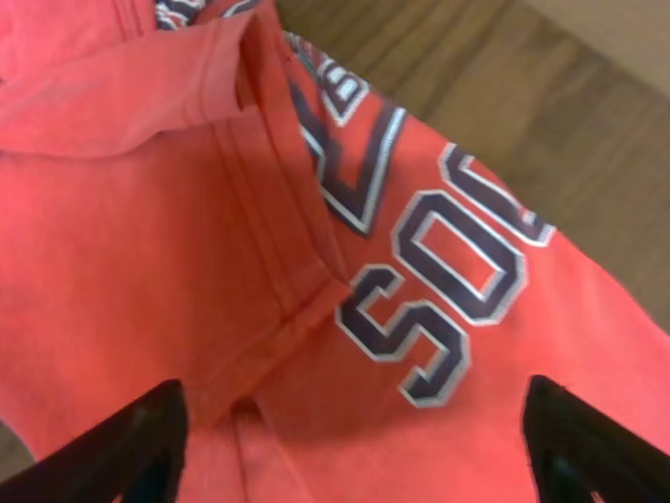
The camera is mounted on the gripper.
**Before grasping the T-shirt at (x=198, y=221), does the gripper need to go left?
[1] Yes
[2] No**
[1] Yes

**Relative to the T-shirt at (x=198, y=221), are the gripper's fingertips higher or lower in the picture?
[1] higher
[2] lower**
[2] lower

